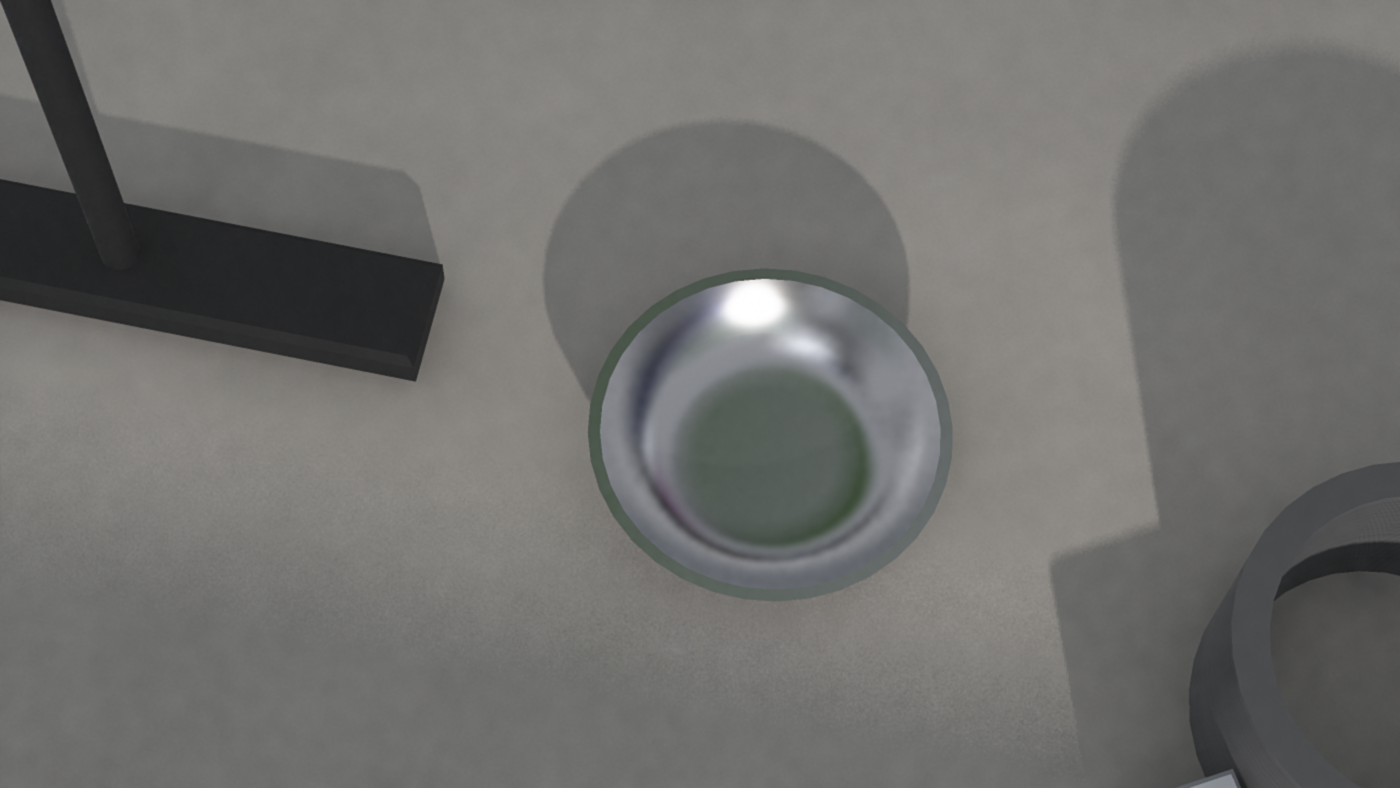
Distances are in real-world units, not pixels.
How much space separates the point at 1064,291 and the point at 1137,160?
0.149 ft

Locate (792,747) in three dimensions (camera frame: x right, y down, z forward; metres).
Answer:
(0.022, 0.084, 0.608)

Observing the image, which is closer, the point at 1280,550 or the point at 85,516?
the point at 1280,550

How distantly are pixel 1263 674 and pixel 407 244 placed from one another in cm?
24.5

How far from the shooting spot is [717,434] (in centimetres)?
63.8

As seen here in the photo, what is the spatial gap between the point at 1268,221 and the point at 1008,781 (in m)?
0.17

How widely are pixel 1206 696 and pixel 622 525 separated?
14.3cm

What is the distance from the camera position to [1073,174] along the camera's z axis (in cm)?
67.7

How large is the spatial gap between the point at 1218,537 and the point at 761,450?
116 millimetres

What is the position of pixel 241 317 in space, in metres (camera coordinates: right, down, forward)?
(-0.115, -0.019, 0.639)

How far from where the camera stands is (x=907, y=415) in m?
0.63

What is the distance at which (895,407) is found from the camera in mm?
637

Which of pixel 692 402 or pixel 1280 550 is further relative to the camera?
pixel 692 402

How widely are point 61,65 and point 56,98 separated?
0.01 m

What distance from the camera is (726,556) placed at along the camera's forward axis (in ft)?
2.04

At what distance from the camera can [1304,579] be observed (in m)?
0.63

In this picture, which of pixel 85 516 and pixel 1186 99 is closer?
pixel 85 516

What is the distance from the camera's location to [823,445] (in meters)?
0.64

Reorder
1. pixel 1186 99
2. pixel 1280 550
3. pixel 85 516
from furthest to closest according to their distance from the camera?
1. pixel 1186 99
2. pixel 85 516
3. pixel 1280 550

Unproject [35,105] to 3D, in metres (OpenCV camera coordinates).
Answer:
(-0.177, -0.077, 0.678)

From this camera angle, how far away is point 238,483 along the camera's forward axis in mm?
633

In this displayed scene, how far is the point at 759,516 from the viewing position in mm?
629

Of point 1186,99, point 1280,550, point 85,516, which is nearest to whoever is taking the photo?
point 1280,550
